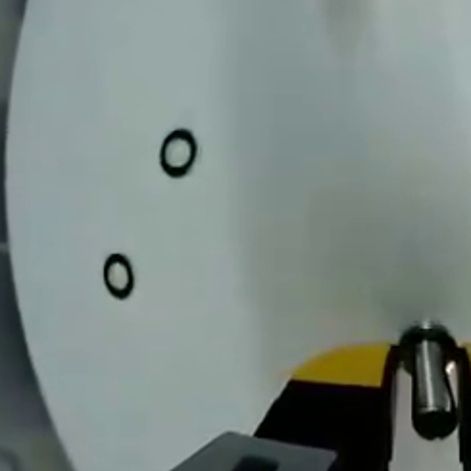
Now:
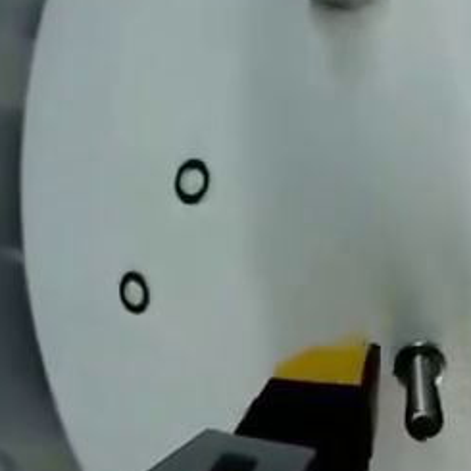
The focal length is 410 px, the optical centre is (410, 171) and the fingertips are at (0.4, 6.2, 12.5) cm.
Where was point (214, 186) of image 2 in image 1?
[201, 158]
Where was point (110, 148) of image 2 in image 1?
[96, 123]
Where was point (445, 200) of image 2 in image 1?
[445, 175]
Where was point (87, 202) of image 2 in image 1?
[73, 181]
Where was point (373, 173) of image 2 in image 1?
[370, 143]
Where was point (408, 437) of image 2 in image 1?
[415, 434]
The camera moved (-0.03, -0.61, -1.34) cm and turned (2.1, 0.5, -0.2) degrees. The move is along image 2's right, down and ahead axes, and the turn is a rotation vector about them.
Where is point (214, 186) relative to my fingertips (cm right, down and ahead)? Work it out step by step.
Same point in image 1: (201, 158)
Lens distortion: too large to triangulate
Depth by eye ≈ 15.5 cm
Right of the camera ≈ -8.1 cm
Down from the camera ≈ 0.6 cm
Offset = (right, down, depth) - fingertips = (-8.1, 0.6, 15.5) - (0.4, 6.2, 12.5) = (-8.5, -5.6, 3.0) cm
Between the fingers? no
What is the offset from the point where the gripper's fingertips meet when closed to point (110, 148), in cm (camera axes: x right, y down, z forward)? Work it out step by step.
Same point in image 1: (96, 123)
Lens distortion: too large to triangulate
Depth by eye ≈ 15.8 cm
Right of the camera ≈ -14.4 cm
Down from the camera ≈ -1.1 cm
Offset = (right, down, depth) - fingertips = (-14.4, -1.1, 15.8) - (0.4, 6.2, 12.5) = (-14.8, -7.3, 3.3) cm
Between the fingers? no
